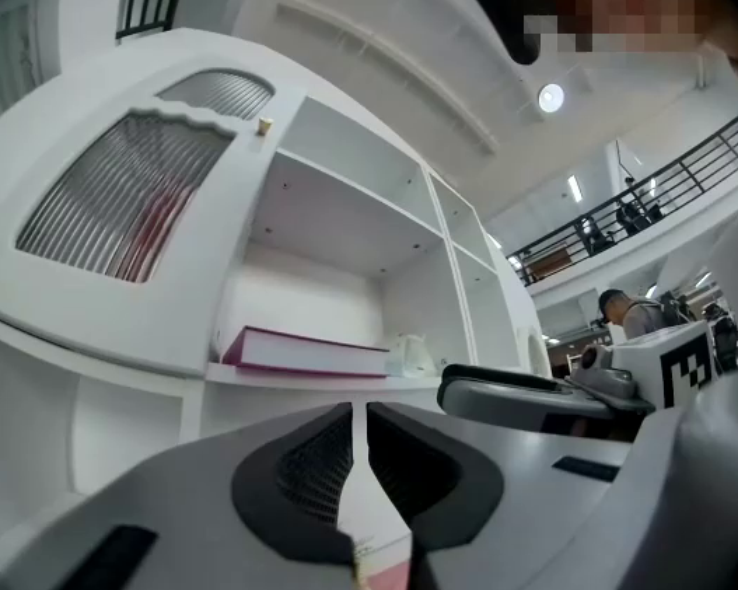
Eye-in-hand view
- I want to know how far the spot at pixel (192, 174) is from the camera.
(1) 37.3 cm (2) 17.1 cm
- 2
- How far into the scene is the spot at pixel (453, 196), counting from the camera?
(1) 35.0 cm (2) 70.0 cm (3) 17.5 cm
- 2
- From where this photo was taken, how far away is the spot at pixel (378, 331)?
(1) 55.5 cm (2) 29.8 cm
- 1
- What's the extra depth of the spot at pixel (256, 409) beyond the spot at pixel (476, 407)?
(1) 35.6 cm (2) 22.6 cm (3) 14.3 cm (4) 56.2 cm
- 2
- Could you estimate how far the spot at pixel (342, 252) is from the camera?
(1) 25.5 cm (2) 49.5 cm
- 2
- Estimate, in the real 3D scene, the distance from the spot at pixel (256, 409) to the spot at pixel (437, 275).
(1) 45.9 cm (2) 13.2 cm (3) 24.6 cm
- 1
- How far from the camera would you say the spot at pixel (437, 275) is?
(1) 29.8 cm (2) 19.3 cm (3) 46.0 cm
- 3
